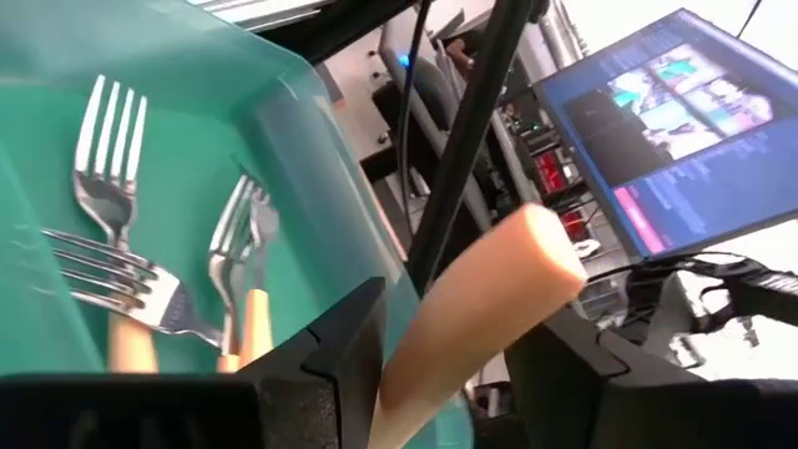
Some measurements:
sideways move to the cream handle located at (516,275): Right by 0.7 centimetres.
Cam-frame gripper up/down to face the teal tray located at (240,114): Up.
fingertips to the teal tray located at (240,114) along approach axis: 17.0 centimetres.
gripper move toward the cream-handled fork located at (104,181): Left by 13.4 centimetres; up by 1.5 centimetres; forward by 6.5 centimetres.
required lateral move for the teal tray located at (240,114): Left.
the cream handle located at (516,275) vertical alignment error from the tool axis, hand camera: Up by 2.7 centimetres.
